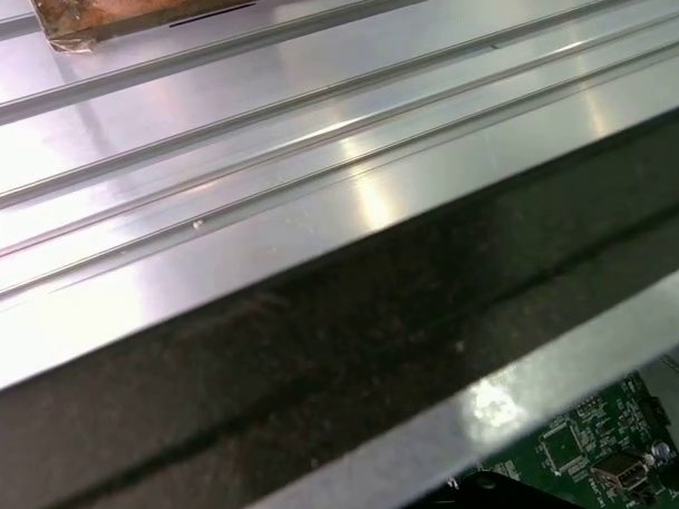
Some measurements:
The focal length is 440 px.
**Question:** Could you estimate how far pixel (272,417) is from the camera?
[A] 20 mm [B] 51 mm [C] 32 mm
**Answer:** [C] 32 mm

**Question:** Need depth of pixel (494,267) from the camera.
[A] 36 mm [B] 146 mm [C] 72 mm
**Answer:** [A] 36 mm

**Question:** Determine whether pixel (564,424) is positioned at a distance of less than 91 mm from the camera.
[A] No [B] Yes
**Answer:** [A] No

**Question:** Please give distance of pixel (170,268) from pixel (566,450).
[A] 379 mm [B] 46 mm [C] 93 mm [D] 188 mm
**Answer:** [D] 188 mm

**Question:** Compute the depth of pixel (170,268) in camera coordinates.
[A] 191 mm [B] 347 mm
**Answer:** [A] 191 mm

